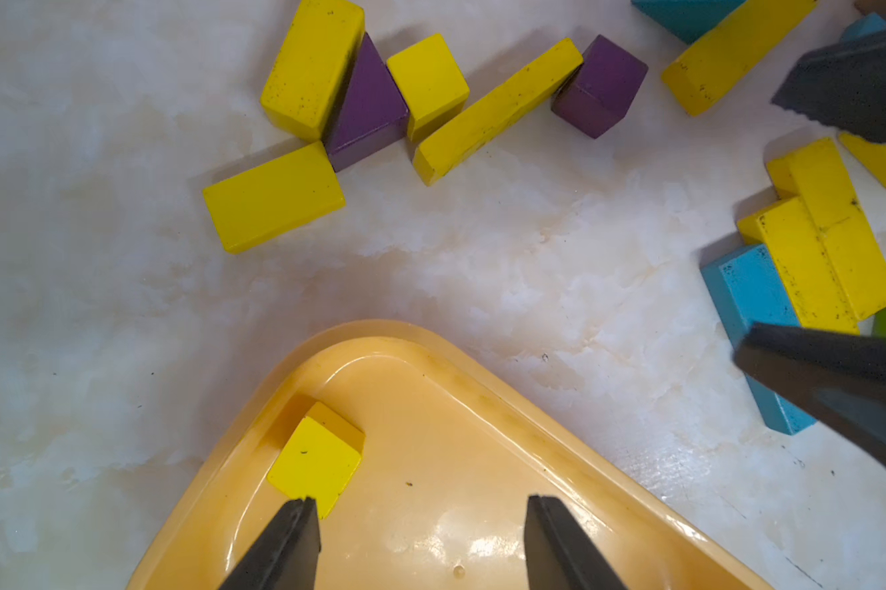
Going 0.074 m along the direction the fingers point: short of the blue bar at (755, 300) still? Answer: Yes
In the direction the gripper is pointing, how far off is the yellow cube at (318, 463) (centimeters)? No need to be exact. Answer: 7 cm
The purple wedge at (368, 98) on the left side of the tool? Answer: Yes
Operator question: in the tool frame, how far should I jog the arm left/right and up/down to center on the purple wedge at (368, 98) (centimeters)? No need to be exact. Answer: 2 cm to the left, then 6 cm up
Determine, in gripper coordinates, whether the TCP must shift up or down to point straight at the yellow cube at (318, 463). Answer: Down
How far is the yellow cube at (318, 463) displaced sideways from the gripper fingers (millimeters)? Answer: 41 mm to the left
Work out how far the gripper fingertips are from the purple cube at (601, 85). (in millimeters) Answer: 201 mm
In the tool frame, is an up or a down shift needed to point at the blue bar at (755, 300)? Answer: Down
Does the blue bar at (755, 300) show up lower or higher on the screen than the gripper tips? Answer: Higher
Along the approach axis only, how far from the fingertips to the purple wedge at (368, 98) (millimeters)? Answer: 153 mm
